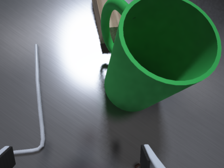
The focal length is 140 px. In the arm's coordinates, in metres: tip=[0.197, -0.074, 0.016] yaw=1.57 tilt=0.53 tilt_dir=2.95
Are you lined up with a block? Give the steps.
Block: pixel (113, 19)
Where the gripper would land: (81, 148)
Error right in the image: about 0.037 m
Error up in the image: about 0.161 m
Image right, in the arm's axes = (cos(yaw), sin(yaw)) = (cos(1.57), sin(1.57)) = (0.001, 1.000)
Image up, in the arm's axes = (-sin(yaw), cos(yaw)) = (-1.000, 0.001)
Move = error right * image right + error up * image up = 0.037 * (0.001, 1.000) + 0.161 * (-1.000, 0.001) = (-0.161, 0.037) m
Target = tip + move = (0.197, -0.074) + (-0.161, 0.037) = (0.036, -0.037) m
Distance to move = sqrt((-0.161)^2 + 0.037^2) = 0.165 m
Lined up (within 0.02 m)? 0.165 >= 0.02, so no
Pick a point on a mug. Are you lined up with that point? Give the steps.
Mug: pixel (159, 49)
Where the gripper would land: (81, 148)
Error right in the image: about 0.086 m
Error up in the image: about 0.110 m
Image right, in the arm's axes = (cos(yaw), sin(yaw)) = (cos(1.57), sin(1.57)) = (0.001, 1.000)
Image up, in the arm's axes = (-sin(yaw), cos(yaw)) = (-1.000, 0.001)
Move = error right * image right + error up * image up = 0.086 * (0.001, 1.000) + 0.110 * (-1.000, 0.001) = (-0.110, 0.086) m
Target = tip + move = (0.197, -0.074) + (-0.110, 0.086) = (0.087, 0.012) m
Distance to move = sqrt((-0.110)^2 + 0.086^2) = 0.140 m
Lined up (within 0.02 m)? 0.140 >= 0.02, so no
